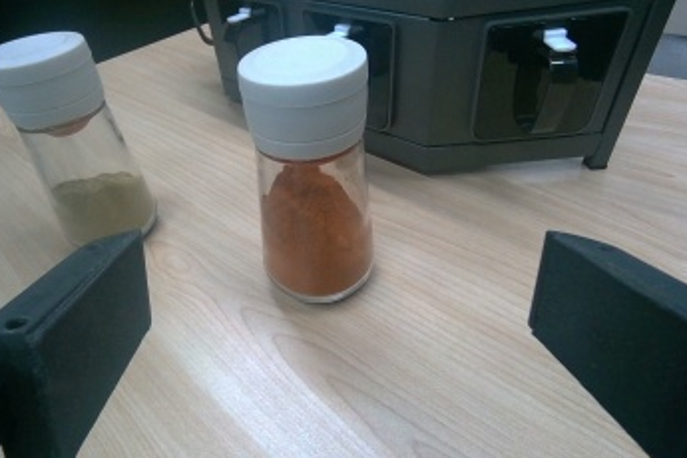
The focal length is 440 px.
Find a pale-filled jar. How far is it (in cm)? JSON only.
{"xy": [38, 72], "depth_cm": 23.0}
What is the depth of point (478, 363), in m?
0.22
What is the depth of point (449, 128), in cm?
31.7
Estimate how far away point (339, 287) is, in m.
0.25
